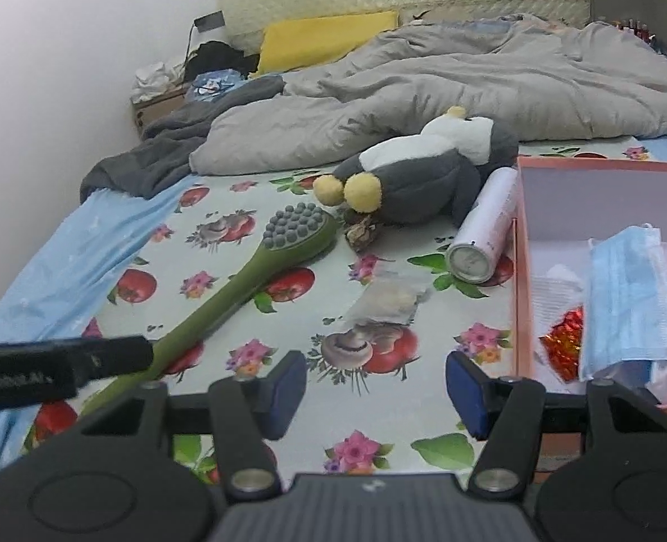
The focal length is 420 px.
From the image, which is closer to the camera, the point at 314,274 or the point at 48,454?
the point at 48,454

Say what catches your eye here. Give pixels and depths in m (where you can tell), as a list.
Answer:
- small clear packet (389, 300)
- white spray can (484, 232): 0.455 m
- pink box (521, 306)
- plush penguin (414, 176): 0.499 m
- crumpled grey quilt (510, 82): 0.709 m

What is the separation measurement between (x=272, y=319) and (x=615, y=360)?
374mm

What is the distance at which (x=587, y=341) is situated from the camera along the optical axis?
0.967 ft

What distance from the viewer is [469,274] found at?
47.0cm

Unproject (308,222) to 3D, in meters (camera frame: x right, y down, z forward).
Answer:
(-0.034, -0.066, 0.563)

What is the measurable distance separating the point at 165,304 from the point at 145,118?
1.639m

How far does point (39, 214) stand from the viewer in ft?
4.473

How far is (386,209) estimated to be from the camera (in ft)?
1.693

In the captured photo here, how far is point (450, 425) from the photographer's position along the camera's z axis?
1.100ft

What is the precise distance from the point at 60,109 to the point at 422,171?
65.55 inches

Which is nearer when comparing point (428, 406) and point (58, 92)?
point (428, 406)

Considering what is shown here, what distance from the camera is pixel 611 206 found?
432 mm

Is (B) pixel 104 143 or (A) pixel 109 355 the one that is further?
(B) pixel 104 143

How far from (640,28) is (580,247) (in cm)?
188.5

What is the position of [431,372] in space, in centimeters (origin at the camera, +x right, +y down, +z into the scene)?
(9.4, 9.8, 38.8)

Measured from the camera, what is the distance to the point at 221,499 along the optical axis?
0.185 ft

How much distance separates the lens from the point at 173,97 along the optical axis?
175.5 centimetres
